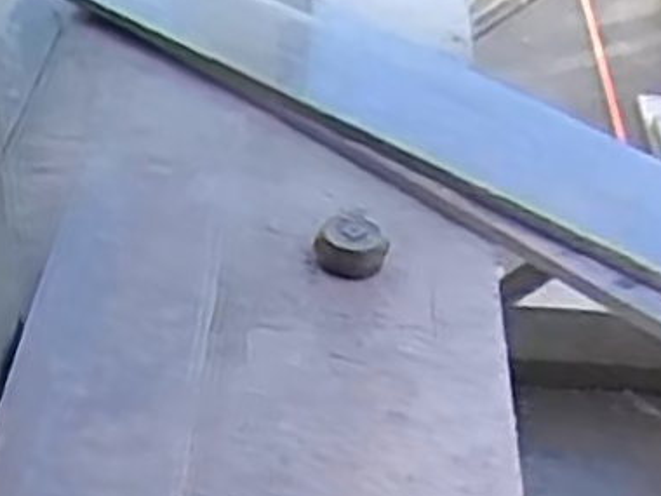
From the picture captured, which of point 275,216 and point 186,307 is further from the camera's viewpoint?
point 275,216

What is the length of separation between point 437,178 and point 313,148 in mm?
167

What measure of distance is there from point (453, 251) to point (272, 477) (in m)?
0.421

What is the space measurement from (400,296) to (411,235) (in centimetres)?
12.8

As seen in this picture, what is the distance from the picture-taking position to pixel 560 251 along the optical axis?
1284 mm

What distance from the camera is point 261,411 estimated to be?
1.061 metres

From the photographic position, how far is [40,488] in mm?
859

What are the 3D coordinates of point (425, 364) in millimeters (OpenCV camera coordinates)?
(91, 112, 1150)

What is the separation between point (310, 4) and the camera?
1895 millimetres

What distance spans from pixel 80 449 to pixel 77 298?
0.209 meters

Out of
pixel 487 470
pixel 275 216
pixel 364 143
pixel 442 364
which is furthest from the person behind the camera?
pixel 364 143

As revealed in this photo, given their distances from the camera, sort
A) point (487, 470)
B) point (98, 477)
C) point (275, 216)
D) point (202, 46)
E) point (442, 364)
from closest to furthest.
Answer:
point (98, 477) < point (487, 470) < point (442, 364) < point (275, 216) < point (202, 46)

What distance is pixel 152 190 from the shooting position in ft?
4.298

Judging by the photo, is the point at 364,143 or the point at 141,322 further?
the point at 364,143

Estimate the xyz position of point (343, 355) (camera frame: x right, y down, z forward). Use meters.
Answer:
(0.013, 0.104, 1.150)

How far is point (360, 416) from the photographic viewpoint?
108.0 cm

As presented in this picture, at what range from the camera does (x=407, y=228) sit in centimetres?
136.3

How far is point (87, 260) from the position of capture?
1.146 metres

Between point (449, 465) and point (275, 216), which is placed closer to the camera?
point (449, 465)

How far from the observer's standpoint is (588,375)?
2344 millimetres

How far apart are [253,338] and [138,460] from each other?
291mm

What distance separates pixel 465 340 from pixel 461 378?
0.057 m

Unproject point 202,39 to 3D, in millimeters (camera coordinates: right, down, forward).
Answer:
(-188, -306, 1762)
